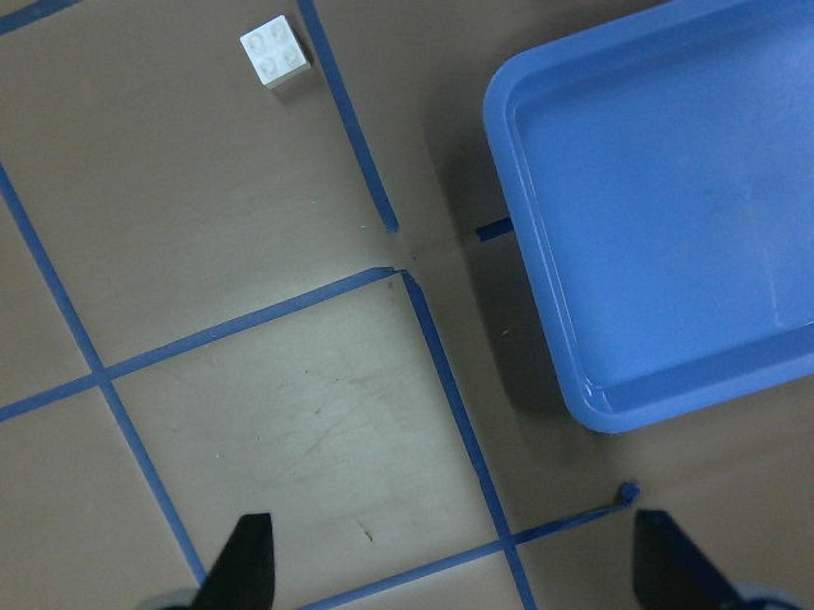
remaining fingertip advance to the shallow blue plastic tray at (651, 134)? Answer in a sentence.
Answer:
In the pointing direction, the distance still to close between the jaws and the shallow blue plastic tray at (651, 134) is 266 mm.
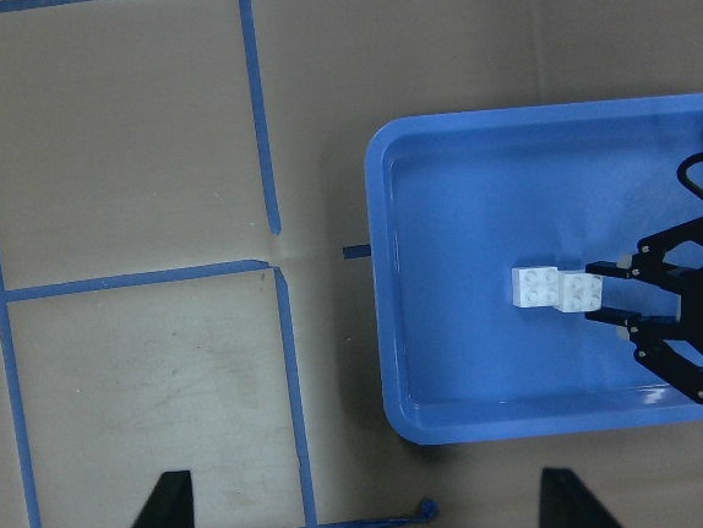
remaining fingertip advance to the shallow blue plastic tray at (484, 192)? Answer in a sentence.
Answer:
In the pointing direction, the distance still to close between the jaws and the shallow blue plastic tray at (484, 192) is 336 mm.
